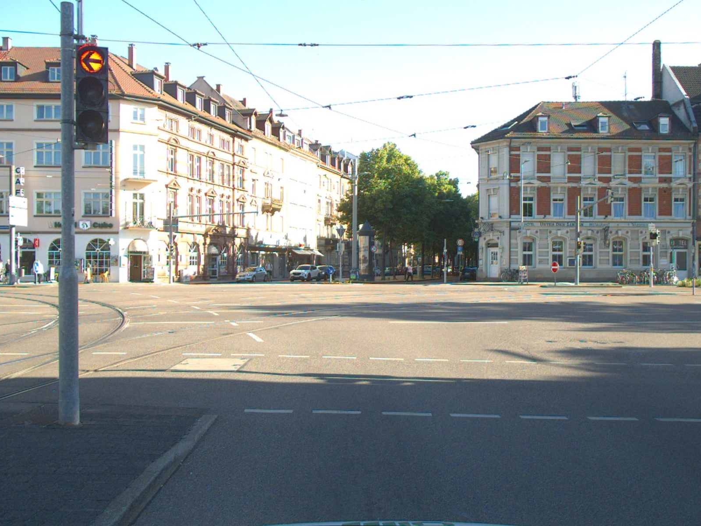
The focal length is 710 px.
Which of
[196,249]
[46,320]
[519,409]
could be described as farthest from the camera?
[196,249]

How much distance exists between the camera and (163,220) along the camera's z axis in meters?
60.3

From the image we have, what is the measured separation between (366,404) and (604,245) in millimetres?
54459

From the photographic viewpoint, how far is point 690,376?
31.4ft

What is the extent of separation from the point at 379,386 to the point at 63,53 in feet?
15.8

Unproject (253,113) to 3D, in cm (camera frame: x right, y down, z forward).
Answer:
(-1057, -1560, 7755)

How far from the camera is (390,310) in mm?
19836

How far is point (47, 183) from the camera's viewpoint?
57461 millimetres

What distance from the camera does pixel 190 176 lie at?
65.1 m

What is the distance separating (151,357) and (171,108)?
2106 inches

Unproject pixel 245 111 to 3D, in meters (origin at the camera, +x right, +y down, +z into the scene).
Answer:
(-11.67, -15.99, 78.30)

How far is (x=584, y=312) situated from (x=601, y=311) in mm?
521

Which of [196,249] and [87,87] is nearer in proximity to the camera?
[87,87]

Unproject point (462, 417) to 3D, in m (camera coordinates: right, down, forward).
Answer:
(1.10, 1.44, 6.91)

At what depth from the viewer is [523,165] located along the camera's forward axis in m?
57.9

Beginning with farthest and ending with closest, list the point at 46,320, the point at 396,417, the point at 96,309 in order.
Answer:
1. the point at 96,309
2. the point at 46,320
3. the point at 396,417

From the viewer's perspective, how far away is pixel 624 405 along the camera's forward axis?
757 centimetres

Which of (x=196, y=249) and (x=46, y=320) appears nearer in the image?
(x=46, y=320)

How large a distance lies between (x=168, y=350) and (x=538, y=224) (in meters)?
50.1

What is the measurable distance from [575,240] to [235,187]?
34715mm

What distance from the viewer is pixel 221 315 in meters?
18.0

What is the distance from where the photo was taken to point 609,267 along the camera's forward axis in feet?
189

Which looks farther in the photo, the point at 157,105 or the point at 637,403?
the point at 157,105
